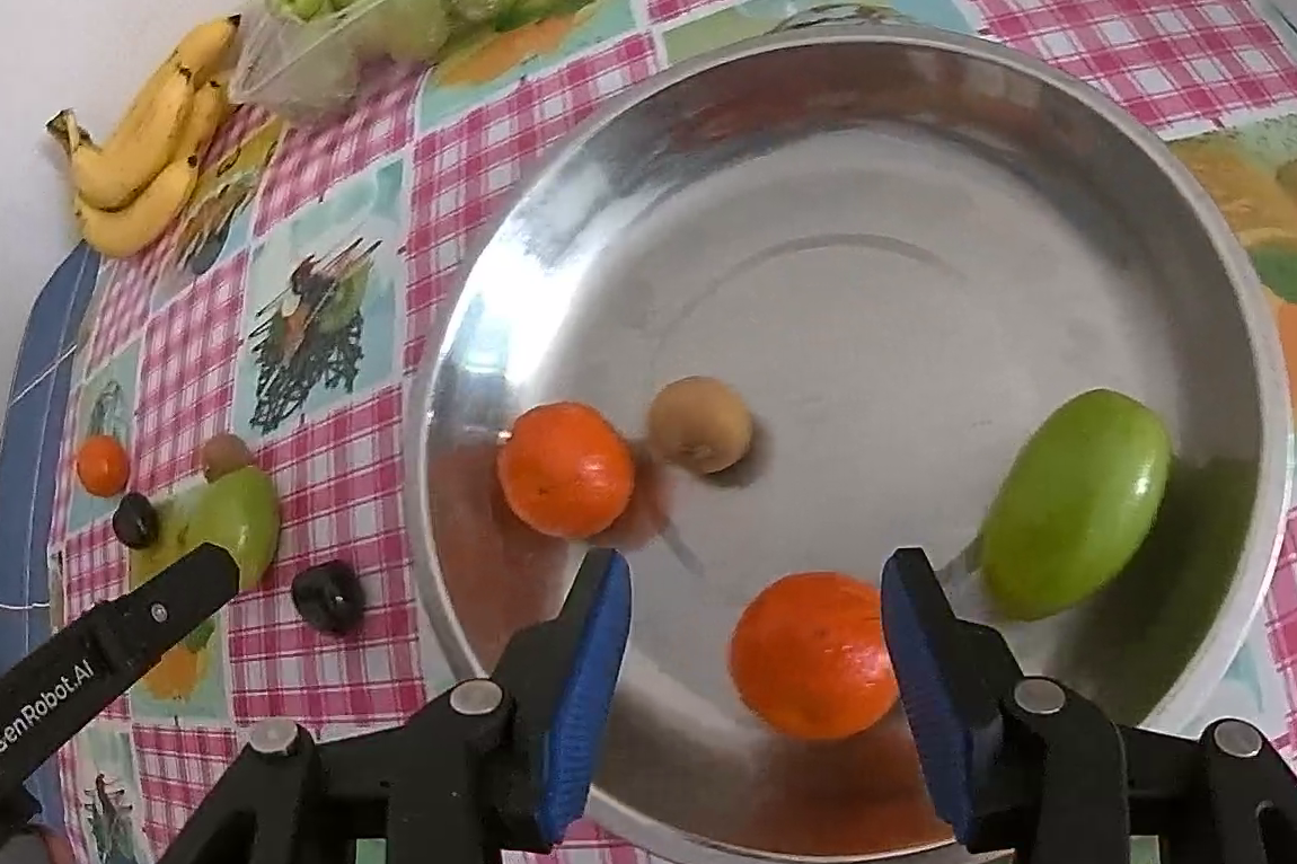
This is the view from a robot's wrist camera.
gripper aperture needed for the small brown fruit at pixel <699, 425>? A rough figure will do.
3 cm
If you stretched a string from the metal bowl at pixel <912, 237> straight to the green fruit at pixel <1082, 492>, how long would it be?
[a] 16 cm [b] 10 cm [c] 6 cm [d] 26 cm
[b]
Estimate the distance between the camera and the metal bowl.
[a] 37 cm [b] 65 cm [c] 20 cm [d] 117 cm
[c]
